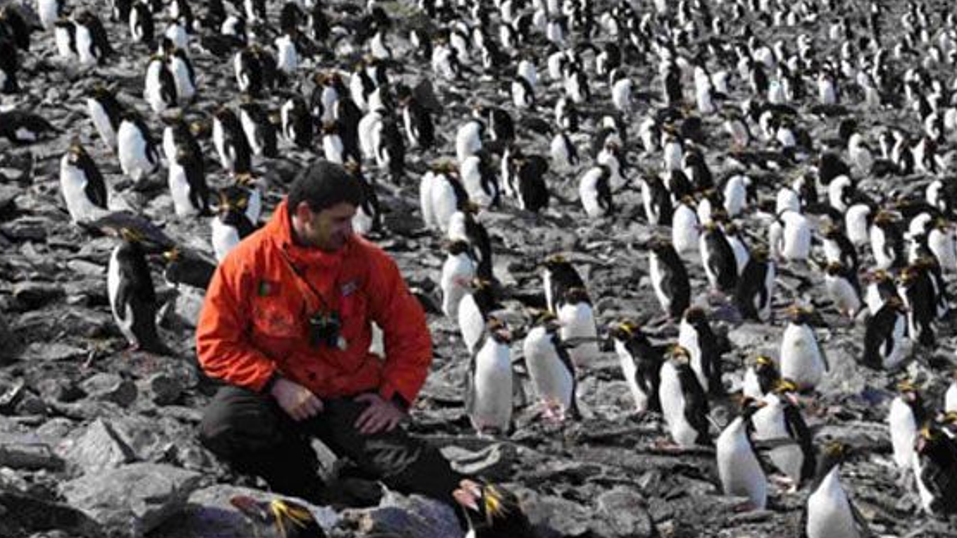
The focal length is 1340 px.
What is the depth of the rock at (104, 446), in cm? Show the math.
Opposite edges: (66, 469), (124, 435)
Real span ≈ 31.5 cm
Apparent span = sqrt((124 - 66)^2 + (469 - 435)^2) = 67 px
Depth = focal length * real span / apparent span = 1340 * 31.5 / 67 = 630.0 cm
